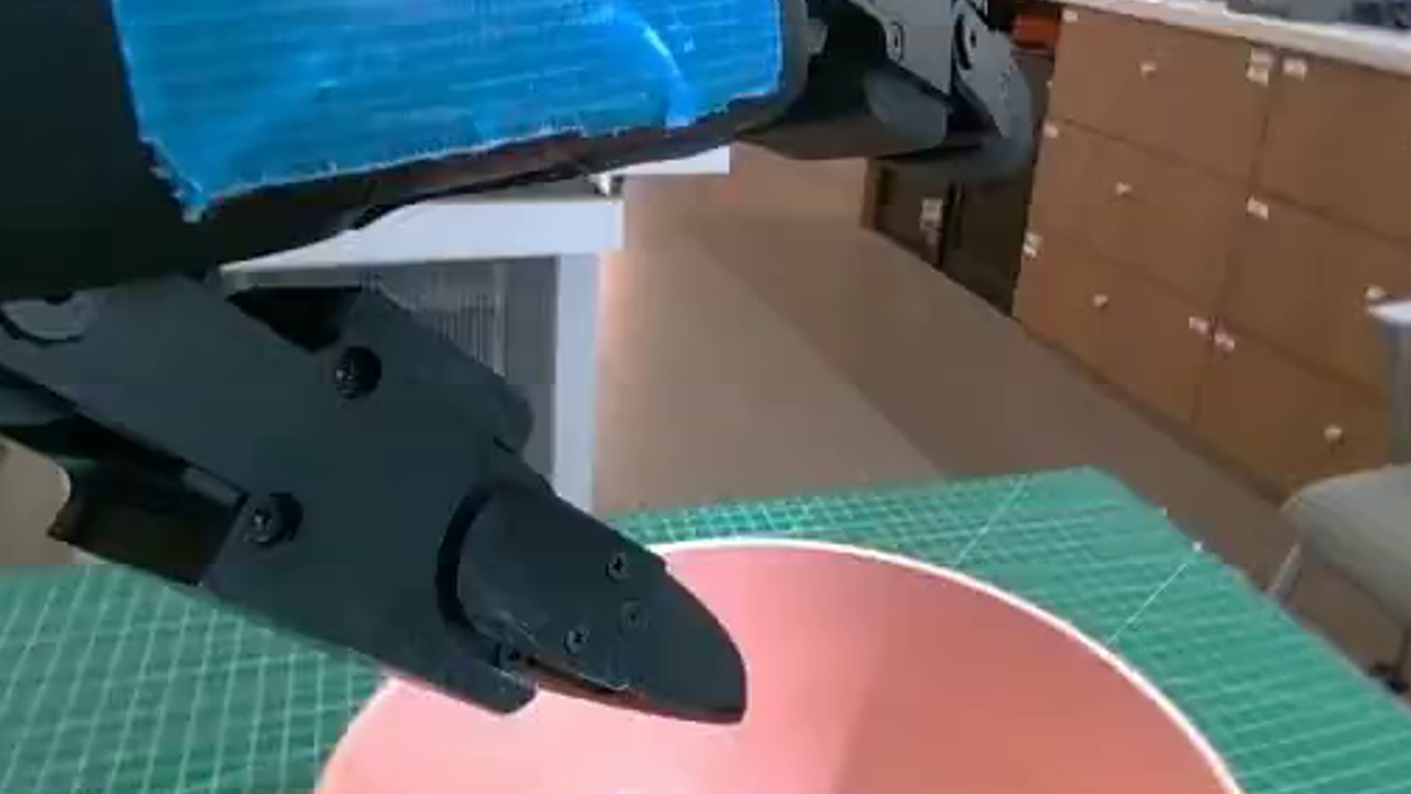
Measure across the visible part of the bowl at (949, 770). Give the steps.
Real size ≈ 19.4 cm
Edge pixels: (332, 754), (1213, 754)
Size in pixels = 1213 − 332 = 881 px
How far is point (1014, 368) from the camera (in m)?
2.30
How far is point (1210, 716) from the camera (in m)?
0.41
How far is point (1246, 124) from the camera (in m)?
2.00
